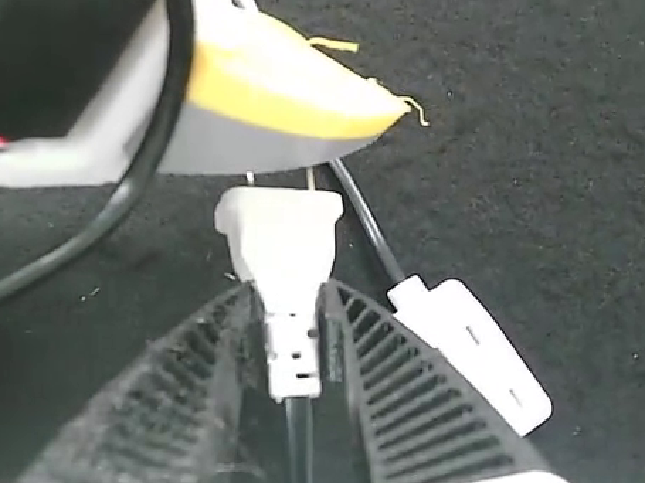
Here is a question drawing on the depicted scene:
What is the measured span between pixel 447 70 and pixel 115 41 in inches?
6.91

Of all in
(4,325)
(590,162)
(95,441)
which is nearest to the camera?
(95,441)

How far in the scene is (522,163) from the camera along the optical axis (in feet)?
0.769

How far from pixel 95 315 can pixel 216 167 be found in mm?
102

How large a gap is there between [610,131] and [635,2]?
0.229 feet

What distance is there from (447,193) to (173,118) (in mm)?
143

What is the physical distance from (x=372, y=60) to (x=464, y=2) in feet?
0.168

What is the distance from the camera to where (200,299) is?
200 mm

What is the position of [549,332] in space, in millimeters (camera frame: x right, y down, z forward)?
(75, 30, 214)

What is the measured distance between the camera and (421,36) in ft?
0.810

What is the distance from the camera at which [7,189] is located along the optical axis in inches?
7.95

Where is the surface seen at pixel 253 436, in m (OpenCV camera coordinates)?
(-0.020, 0.056, 0.189)

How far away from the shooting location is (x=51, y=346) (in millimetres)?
189

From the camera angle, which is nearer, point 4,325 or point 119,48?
point 119,48

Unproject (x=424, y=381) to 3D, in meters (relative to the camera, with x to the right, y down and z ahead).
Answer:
(0.016, 0.022, 0.100)

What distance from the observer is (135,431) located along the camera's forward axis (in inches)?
3.52

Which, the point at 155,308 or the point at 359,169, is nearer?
the point at 155,308

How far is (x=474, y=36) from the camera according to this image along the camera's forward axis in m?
0.251

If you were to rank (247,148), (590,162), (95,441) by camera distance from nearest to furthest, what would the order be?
(95,441) < (247,148) < (590,162)

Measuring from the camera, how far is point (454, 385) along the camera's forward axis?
0.323 feet

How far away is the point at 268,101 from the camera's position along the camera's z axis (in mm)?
106

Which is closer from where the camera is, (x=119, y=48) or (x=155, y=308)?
(x=119, y=48)

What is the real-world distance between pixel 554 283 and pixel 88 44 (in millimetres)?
177
